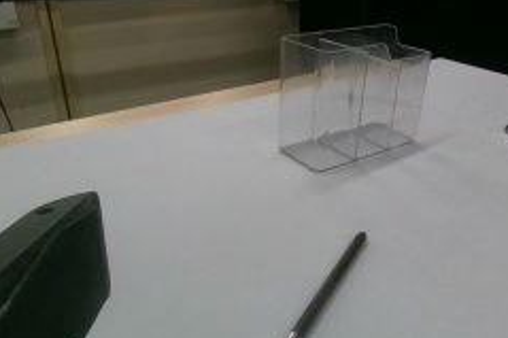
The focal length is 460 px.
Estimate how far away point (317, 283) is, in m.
0.264
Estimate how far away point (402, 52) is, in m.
0.428
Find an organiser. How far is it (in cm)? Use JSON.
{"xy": [353, 77], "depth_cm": 36.0}
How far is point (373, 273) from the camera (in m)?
0.273
